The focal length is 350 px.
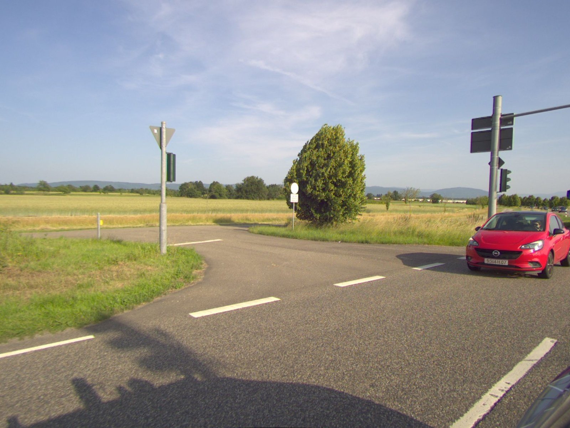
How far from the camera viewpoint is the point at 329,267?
9.29 m

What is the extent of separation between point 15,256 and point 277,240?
9.93 m

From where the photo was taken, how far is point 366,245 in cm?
1459

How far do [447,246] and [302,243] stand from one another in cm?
577

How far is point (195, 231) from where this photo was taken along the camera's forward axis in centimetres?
2132

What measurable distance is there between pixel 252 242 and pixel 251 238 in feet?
5.66

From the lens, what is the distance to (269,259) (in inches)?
425

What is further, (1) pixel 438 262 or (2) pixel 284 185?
(2) pixel 284 185

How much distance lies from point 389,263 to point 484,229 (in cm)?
248

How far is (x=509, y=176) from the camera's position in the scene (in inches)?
720

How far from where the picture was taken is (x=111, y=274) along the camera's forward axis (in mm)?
7908

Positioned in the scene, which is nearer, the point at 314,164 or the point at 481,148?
the point at 481,148

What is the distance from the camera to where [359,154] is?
79.1 feet

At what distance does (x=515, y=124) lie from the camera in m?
18.1

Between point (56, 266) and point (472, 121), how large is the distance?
66.2 feet

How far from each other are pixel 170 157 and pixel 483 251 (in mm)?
9018

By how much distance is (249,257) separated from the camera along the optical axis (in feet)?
36.6

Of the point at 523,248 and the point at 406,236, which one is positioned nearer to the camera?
the point at 523,248

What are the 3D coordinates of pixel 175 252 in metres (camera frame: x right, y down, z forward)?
(-3.44, 1.17, 11.06)

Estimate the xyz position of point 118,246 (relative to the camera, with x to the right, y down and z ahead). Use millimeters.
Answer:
(-5707, 1078, 11970)

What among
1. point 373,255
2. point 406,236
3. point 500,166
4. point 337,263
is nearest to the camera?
point 337,263

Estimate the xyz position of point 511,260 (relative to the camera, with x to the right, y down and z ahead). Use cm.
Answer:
(502, 99, 801)

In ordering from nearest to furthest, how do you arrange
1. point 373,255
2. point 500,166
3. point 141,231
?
1. point 373,255
2. point 500,166
3. point 141,231
